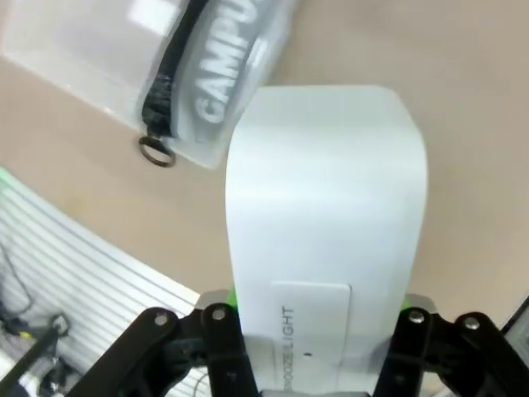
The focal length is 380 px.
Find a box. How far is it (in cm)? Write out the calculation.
Position in the image: (325, 210)
Edges: (228, 240), (418, 240)
Apparent size = 418 - 228 = 190 px
True size ≈ 4.8 cm
Depth = focal length * true size / apparent size = 380 * 4.8 / 190 = 9.6 cm
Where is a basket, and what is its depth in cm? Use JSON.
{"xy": [73, 73], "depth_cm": 38.9}
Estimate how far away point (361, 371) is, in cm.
11.1
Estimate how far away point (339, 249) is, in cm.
9.2
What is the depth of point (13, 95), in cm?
41.0
